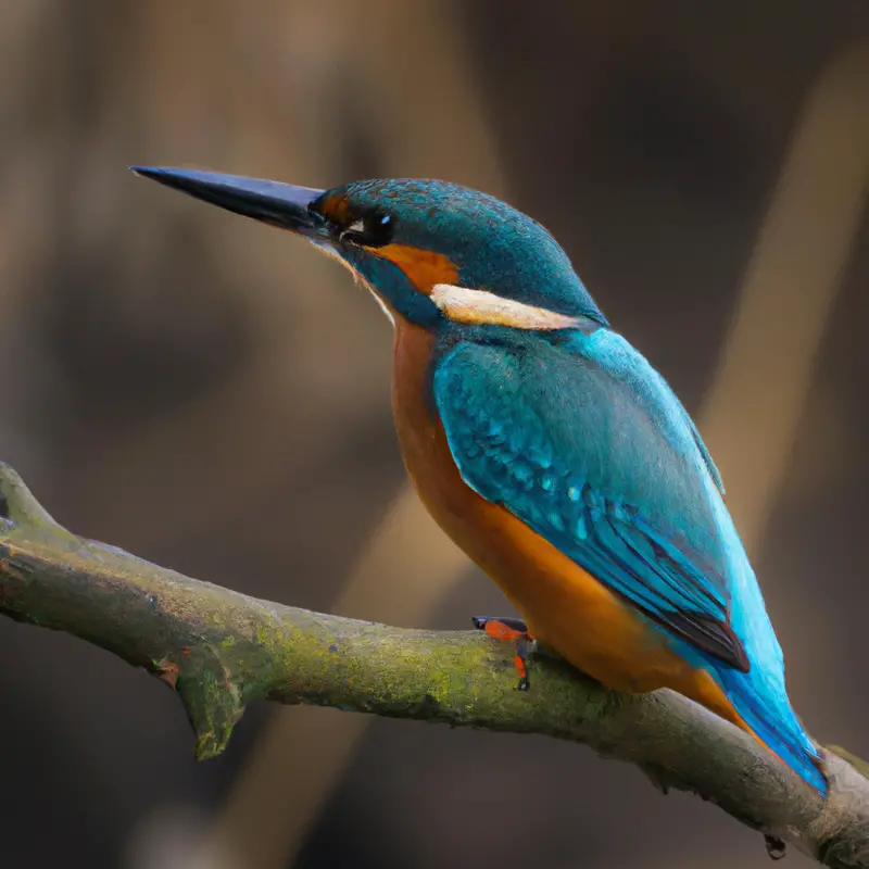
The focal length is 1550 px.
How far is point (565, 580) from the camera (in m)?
0.272
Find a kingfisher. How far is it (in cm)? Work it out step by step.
Position in the image: (545, 444)
Edges: (214, 173), (822, 792)
Size in the image = sqrt((822 - 214)**2 + (792 - 173)**2) = 868 px
Physical size ~ 15.3 cm
Depth = focal length * physical size / size in the image = 1550 * 15.3 / 868 = 27.3 cm
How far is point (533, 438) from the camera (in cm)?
27.3
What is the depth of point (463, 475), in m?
0.273
